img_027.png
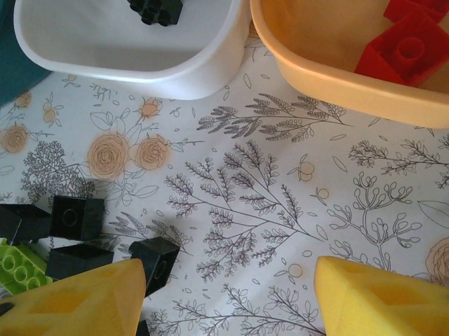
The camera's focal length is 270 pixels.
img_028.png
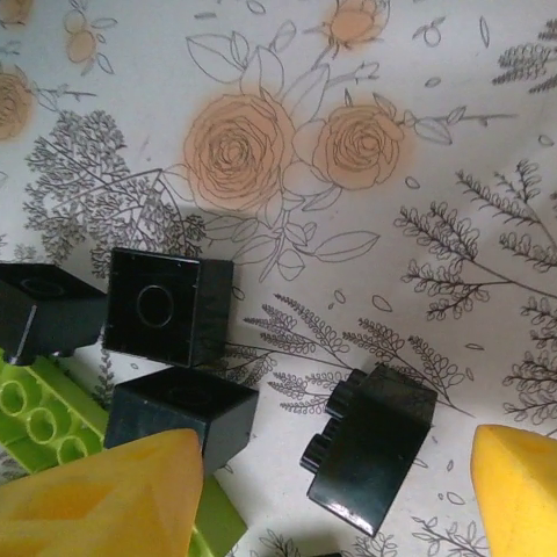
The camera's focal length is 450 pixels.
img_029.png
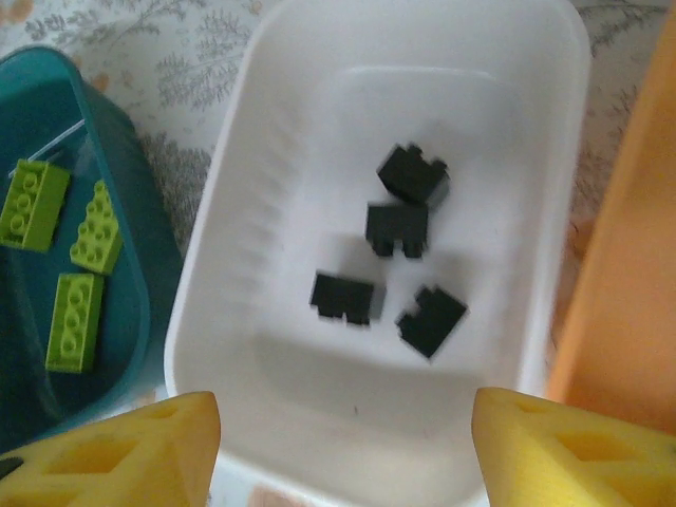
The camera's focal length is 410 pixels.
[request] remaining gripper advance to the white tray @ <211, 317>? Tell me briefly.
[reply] 11.5 cm in the pointing direction.
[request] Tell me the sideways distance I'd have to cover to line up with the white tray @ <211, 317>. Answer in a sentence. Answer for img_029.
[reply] I'd say 6.9 cm to the left.
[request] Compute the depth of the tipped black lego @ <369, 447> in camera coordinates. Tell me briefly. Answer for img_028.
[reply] Estimated at 10.6 cm.
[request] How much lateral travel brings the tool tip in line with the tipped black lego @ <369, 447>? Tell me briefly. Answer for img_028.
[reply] 0.8 cm to the right or so.
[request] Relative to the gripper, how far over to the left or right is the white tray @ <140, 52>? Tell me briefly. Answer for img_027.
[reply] 7.4 cm to the left or so.
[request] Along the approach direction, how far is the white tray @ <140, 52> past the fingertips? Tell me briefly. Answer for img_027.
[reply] 18.5 cm more.
